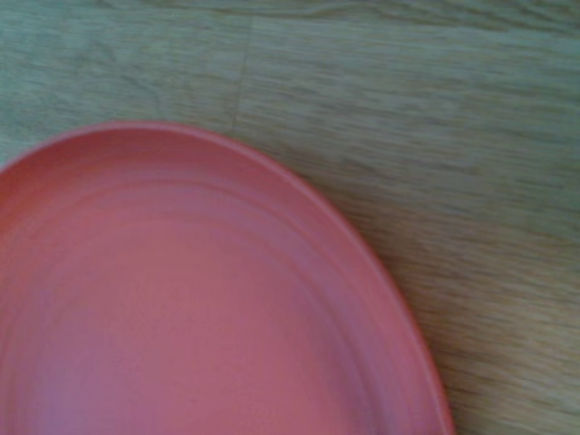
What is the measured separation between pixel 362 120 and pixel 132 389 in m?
0.118

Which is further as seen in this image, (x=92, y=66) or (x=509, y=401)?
(x=92, y=66)

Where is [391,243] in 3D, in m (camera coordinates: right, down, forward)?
(0.027, 0.007, 0.156)

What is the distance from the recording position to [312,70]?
167 mm

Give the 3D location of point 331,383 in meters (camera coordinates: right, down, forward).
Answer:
(0.010, 0.047, 0.158)

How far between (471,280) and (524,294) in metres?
0.013

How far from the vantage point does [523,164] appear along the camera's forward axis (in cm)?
14.4

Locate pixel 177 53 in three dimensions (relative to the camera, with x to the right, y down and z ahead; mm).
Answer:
(-41, -57, 186)

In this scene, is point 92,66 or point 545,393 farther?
point 92,66

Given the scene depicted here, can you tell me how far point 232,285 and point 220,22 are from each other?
86 mm

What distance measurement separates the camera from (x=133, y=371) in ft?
0.610

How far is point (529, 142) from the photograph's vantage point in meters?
0.144

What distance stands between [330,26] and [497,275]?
0.287ft

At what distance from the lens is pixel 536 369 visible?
0.464 ft

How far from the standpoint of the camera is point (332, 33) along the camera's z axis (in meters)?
0.165

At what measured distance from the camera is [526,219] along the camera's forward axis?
0.143 metres

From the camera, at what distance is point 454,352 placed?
0.149m

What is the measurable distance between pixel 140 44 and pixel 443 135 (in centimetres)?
11.0

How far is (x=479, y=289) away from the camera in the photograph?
0.147 meters

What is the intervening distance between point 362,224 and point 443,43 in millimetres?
55
